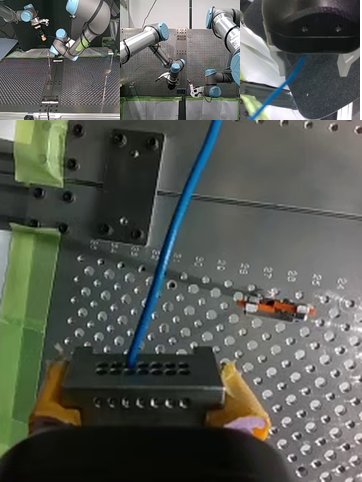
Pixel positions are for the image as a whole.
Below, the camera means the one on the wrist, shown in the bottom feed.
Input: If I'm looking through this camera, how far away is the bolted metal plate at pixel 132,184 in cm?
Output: Around 41.2 cm
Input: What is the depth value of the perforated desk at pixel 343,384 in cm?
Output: Around 40.0 cm
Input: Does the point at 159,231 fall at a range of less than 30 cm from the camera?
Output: No
